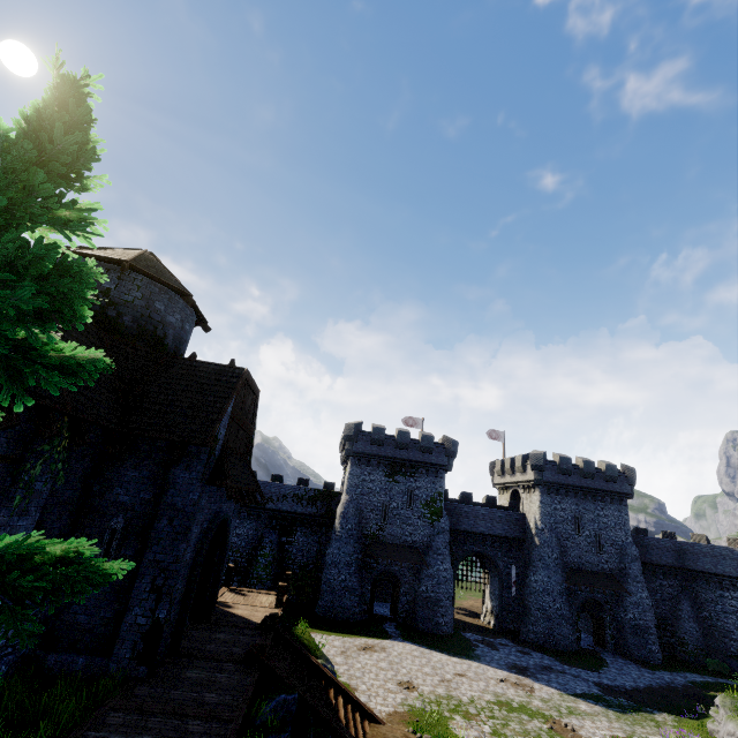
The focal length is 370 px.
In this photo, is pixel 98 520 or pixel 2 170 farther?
pixel 98 520

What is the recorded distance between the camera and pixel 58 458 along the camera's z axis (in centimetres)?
891

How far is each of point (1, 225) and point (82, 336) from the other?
8645mm

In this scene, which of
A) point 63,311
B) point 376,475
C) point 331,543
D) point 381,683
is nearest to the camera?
point 63,311

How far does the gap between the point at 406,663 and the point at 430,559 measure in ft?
37.8

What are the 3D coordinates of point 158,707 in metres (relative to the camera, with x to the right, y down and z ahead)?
(-4.65, 7.47, 8.15)

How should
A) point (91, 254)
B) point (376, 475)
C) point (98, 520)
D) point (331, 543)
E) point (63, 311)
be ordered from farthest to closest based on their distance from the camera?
point (376, 475) → point (331, 543) → point (91, 254) → point (98, 520) → point (63, 311)

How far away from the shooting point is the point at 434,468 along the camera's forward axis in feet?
123

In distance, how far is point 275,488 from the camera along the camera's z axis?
3759 cm

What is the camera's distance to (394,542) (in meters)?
34.8

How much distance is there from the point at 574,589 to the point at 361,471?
23.3 meters

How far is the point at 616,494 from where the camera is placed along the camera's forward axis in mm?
38688

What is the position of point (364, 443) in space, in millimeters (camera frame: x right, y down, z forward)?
(-406, 7489, 37156)

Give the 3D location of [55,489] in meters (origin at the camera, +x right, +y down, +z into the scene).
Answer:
(-7.88, 3.03, 9.29)

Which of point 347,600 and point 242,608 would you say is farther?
point 347,600

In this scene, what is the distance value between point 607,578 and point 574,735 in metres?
22.3

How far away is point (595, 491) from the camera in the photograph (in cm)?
3844

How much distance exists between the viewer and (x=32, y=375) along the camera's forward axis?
4.00m

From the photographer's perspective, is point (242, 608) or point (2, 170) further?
point (242, 608)

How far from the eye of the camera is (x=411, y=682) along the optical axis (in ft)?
68.5

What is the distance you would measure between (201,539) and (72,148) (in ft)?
37.3

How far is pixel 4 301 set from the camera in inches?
123

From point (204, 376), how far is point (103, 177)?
9.58 m
